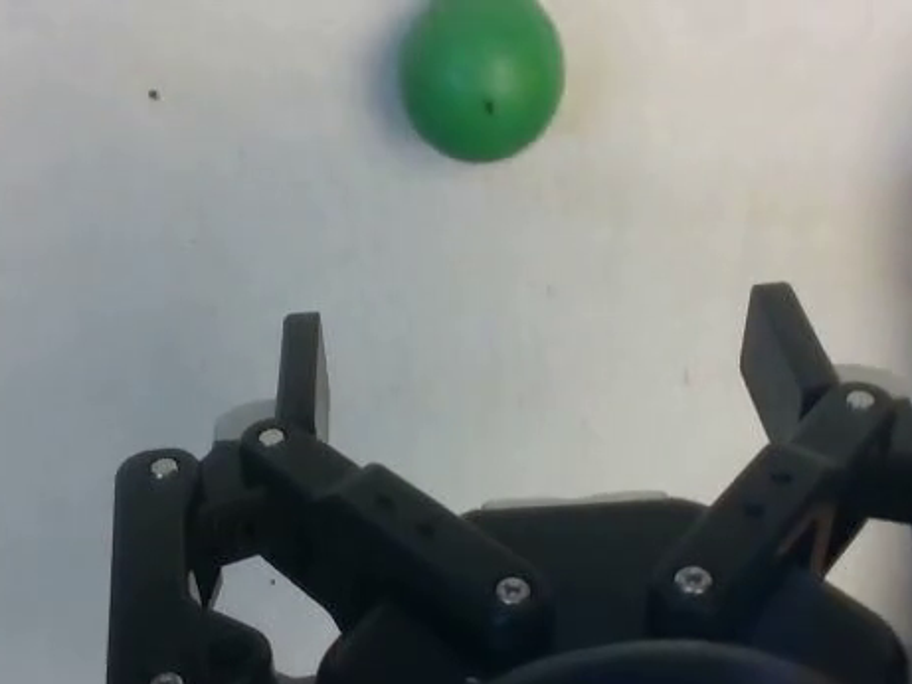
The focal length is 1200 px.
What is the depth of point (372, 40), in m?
0.331
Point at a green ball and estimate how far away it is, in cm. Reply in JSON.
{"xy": [479, 60], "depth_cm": 29.4}
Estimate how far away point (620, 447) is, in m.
0.414
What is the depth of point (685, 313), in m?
0.382
